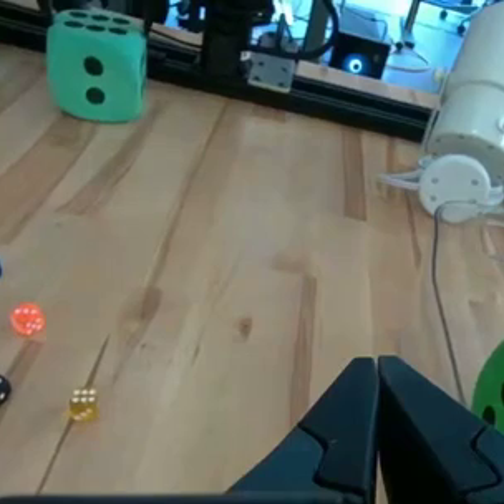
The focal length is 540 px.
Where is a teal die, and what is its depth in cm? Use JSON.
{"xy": [96, 42], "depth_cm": 48.1}
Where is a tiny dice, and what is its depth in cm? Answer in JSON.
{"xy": [85, 397], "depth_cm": 29.3}
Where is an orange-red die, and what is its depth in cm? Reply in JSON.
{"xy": [27, 315], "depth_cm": 32.2}
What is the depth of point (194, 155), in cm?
52.5
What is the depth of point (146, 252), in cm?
40.4
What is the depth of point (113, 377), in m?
0.318
